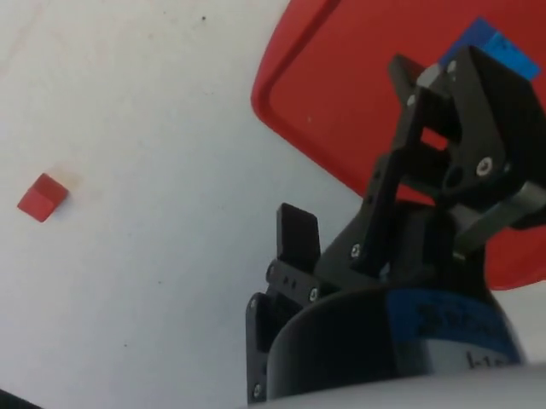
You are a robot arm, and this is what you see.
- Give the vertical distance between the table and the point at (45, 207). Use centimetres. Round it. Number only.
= 3
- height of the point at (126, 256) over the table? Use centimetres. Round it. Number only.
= 0
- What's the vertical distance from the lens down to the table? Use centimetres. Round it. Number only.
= 44
